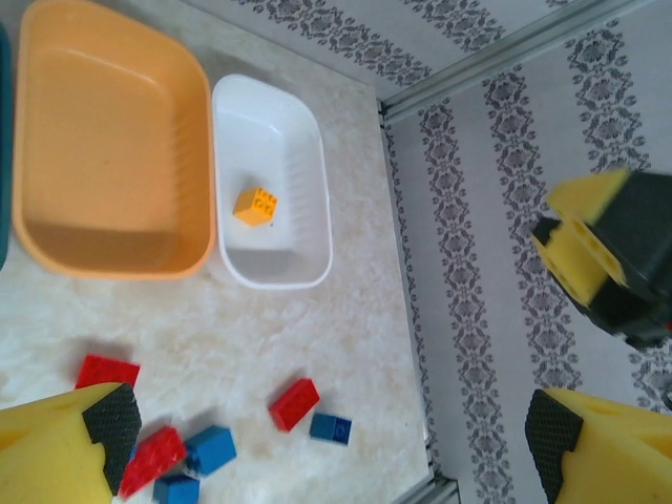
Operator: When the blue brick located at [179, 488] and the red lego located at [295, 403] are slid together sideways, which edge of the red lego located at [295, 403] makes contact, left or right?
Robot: left
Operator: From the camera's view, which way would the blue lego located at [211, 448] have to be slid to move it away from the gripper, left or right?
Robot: left
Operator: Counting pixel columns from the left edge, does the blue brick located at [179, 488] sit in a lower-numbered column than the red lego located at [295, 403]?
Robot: yes
